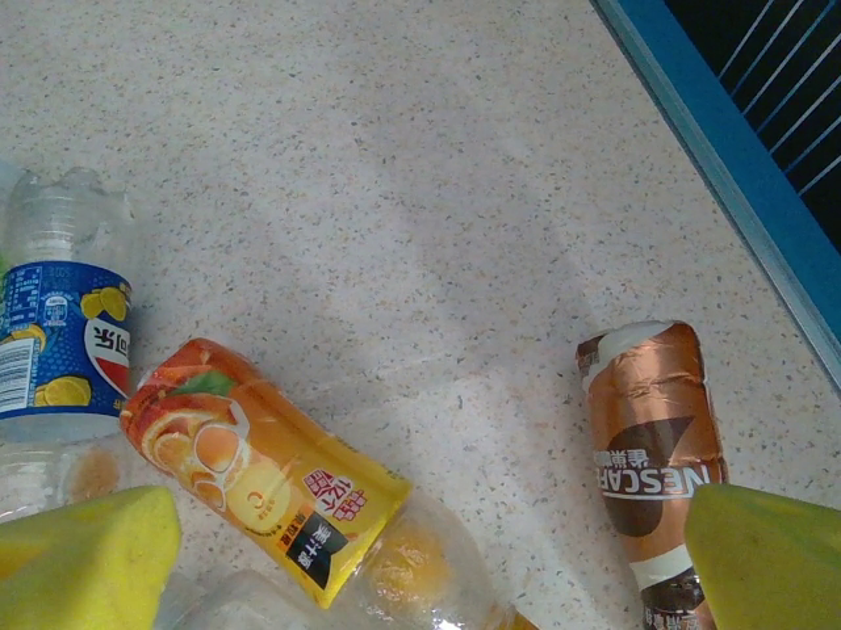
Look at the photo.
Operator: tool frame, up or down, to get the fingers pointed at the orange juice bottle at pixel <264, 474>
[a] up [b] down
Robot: [b]
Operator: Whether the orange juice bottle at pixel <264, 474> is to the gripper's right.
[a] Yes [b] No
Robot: [b]
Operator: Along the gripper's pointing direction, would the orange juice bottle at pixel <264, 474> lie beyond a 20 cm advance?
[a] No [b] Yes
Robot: [a]
